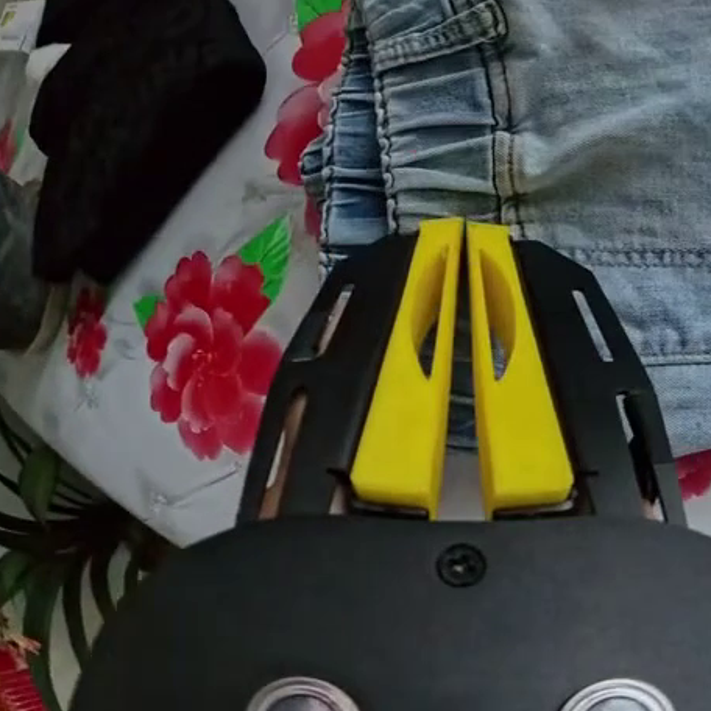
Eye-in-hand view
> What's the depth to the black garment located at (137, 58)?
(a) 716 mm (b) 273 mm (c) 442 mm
(b)
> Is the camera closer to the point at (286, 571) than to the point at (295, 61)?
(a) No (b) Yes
(b)
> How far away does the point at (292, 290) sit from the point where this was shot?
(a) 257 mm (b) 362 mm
(a)
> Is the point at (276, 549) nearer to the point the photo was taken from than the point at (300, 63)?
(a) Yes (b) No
(a)
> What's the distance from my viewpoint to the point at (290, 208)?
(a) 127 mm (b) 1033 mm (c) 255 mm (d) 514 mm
(c)
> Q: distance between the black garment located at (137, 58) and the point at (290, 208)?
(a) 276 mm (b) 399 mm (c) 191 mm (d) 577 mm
(c)
